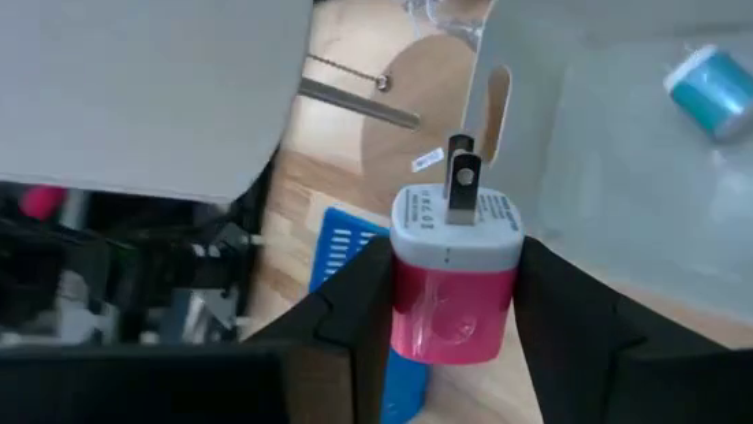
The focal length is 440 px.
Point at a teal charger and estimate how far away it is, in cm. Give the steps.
Position in the image: (719, 90)
Edge pixels: (685, 59), (752, 126)
Size in the image = sqrt((752 - 685)^2 + (126 - 59)^2) = 95 px
True size ≈ 4.4 cm
Depth = focal length * true size / size in the image = 440 * 4.4 / 95 = 20.4 cm
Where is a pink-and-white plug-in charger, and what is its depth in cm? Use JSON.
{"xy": [453, 279], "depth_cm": 9.0}
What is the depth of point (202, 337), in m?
0.628
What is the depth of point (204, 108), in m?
0.182
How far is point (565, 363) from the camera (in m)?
0.074
